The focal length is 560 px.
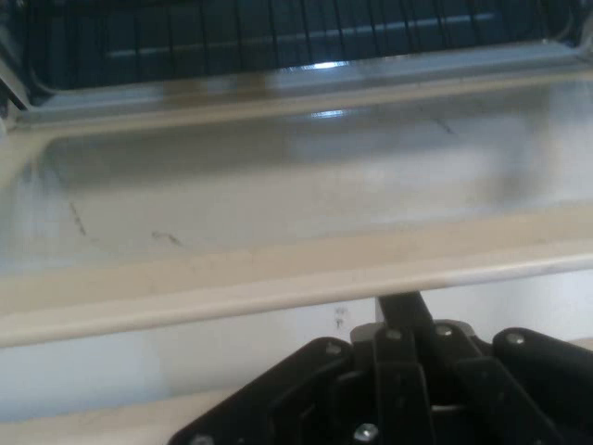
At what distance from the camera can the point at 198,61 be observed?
1.376 ft

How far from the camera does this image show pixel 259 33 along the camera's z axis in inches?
16.82

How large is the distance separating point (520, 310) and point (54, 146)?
346 mm

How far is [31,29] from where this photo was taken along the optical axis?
37.6cm

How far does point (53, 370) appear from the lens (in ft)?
1.203

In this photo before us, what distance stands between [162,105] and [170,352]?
16.9 centimetres

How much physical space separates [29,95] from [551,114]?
368 millimetres

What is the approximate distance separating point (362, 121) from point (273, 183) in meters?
0.083

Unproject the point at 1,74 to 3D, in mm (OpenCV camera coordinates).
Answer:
(-177, -88, 338)

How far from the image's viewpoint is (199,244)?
389 mm

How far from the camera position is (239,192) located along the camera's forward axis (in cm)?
40.1

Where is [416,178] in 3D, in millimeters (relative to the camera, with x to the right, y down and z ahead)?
(86, -31, 405)

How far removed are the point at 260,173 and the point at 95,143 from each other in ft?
0.404

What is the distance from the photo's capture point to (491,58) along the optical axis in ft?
1.337

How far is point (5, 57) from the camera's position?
1.127 ft

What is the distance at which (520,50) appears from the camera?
0.412m

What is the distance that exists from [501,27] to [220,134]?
22.7cm

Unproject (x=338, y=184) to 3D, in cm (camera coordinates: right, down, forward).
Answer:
(3.0, -2.7, 40.4)
